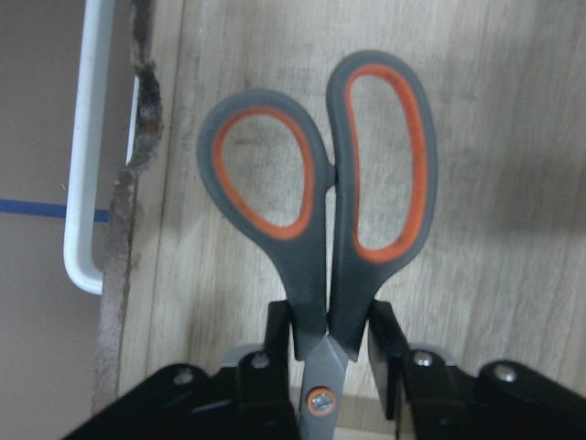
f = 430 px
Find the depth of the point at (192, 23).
6.9in.
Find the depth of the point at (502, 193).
8.9in.
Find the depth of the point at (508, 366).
4.1in.
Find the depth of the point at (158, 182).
6.3in.
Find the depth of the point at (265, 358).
4.4in.
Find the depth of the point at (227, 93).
8.6in.
